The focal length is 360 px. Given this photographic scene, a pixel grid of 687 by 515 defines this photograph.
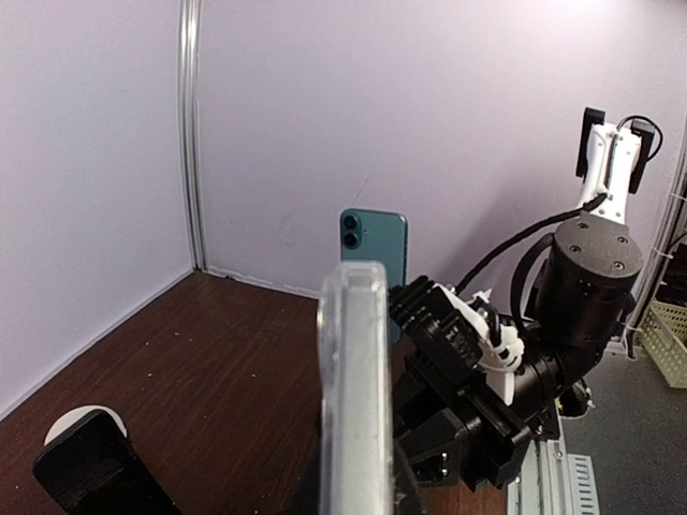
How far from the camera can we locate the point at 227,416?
0.449 meters

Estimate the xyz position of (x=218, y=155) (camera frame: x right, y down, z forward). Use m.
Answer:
(-0.303, -0.256, 0.752)

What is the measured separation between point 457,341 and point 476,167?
1.751 feet

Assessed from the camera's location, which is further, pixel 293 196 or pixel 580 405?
pixel 293 196

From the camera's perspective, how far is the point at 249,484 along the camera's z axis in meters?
0.359

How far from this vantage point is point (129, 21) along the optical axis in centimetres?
49.3

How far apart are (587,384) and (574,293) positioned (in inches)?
19.11

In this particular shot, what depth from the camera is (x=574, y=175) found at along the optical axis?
55.1 centimetres

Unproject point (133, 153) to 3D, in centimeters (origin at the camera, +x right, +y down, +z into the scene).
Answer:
(-43.8, -22.9, 60.8)

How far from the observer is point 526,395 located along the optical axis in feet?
0.631

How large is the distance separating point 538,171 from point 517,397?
0.512 m

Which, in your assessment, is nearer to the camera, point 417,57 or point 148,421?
point 148,421

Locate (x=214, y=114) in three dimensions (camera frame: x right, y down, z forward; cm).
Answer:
(-30.8, -34.3, 71.5)

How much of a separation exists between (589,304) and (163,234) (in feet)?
2.635

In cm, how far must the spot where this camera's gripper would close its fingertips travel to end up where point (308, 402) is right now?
42.4

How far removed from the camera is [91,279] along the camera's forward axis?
55.6 cm

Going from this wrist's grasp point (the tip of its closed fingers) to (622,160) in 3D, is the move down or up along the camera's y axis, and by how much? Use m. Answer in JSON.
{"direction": "up", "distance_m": 0.166}

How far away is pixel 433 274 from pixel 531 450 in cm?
39.3

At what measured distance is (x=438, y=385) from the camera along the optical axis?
0.195 m

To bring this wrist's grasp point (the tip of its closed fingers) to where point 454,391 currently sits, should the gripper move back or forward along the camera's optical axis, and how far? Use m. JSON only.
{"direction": "forward", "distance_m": 0.097}

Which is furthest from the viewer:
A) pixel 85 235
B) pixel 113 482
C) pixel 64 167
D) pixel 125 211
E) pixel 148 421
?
pixel 125 211

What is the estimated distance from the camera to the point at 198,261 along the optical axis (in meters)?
0.861

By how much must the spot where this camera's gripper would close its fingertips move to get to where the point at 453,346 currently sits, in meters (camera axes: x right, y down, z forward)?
(0.043, -0.019, 0.057)

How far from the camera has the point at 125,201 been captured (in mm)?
612

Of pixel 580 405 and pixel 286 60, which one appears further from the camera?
pixel 286 60

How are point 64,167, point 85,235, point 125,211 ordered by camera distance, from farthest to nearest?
point 125,211, point 85,235, point 64,167

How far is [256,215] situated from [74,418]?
1.847 feet
